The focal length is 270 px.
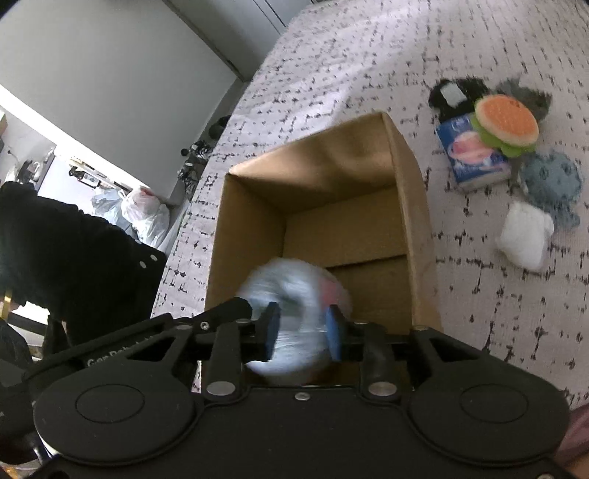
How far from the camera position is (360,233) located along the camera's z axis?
0.24 meters

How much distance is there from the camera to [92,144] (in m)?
0.88

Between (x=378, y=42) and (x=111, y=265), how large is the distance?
37.41 inches

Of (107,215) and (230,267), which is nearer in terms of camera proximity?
(230,267)

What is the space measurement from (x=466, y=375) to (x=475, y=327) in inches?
5.53

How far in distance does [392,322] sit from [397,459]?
17.5cm

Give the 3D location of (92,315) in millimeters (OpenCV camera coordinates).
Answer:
(-630, 219, 624)

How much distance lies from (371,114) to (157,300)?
0.36 m

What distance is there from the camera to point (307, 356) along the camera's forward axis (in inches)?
5.38

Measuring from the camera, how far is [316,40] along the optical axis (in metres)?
0.42

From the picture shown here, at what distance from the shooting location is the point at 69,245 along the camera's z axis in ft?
2.01

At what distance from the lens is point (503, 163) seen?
0.17 meters

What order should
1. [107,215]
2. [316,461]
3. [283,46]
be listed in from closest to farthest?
[316,461]
[283,46]
[107,215]

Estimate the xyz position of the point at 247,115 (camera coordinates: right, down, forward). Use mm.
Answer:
(-92, -211, 416)

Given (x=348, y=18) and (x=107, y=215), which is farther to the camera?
(x=107, y=215)

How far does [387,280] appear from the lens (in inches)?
8.47

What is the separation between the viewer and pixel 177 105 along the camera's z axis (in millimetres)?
1203

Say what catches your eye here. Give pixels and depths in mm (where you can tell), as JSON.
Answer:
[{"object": "bed", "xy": [368, 55], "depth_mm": 335}, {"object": "open cardboard box", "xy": [412, 206], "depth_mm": 145}, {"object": "blue crocheted toy", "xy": [552, 181]}, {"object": "blue tissue pack", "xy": [473, 157], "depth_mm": 185}, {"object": "burger plush", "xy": [506, 123], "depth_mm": 154}, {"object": "white pouch", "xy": [525, 241], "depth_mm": 141}]
